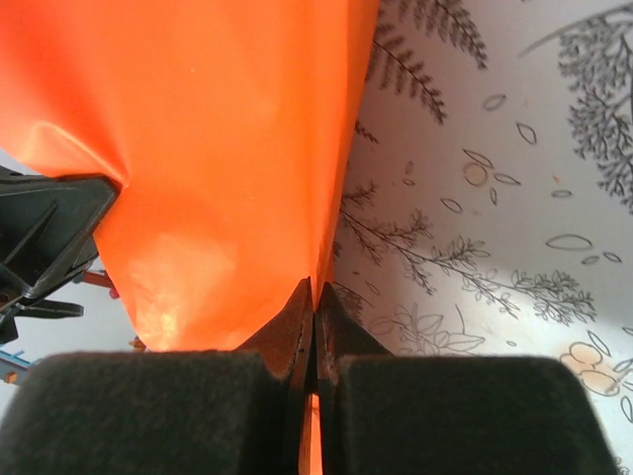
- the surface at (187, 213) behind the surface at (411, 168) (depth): 69 mm.
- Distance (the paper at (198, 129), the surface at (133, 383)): 165 mm.
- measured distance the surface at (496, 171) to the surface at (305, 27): 77 mm.
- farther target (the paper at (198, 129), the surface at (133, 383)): The paper at (198, 129).
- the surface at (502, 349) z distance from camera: 138 mm.
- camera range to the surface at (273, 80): 150 mm.
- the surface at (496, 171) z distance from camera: 114 mm.
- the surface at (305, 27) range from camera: 131 mm.
